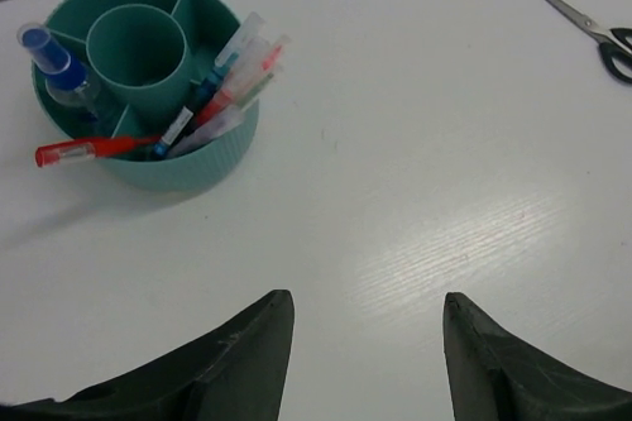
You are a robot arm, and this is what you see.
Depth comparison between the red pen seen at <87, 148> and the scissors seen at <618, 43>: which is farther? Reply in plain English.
Of the red pen seen at <87, 148> and the scissors seen at <618, 43>, the camera is farther from the scissors.
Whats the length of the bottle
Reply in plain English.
The object referred to as the bottle is roughly 0.081m long.
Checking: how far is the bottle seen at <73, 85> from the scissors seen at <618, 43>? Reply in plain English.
Measured point to point, the bottle seen at <73, 85> and the scissors seen at <618, 43> are 0.515m apart.
